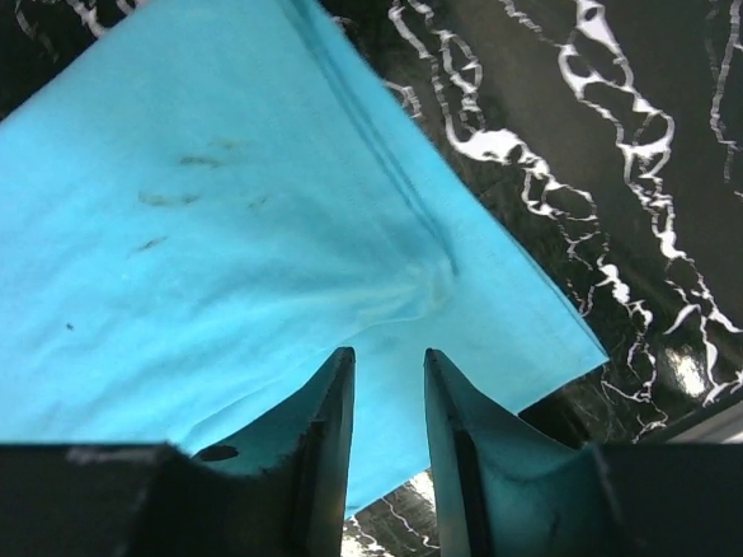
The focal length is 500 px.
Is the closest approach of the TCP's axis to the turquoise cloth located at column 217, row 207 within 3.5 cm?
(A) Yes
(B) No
B
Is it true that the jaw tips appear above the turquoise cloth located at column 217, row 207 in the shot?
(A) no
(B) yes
A
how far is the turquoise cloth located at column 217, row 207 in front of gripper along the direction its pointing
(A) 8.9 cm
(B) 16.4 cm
A
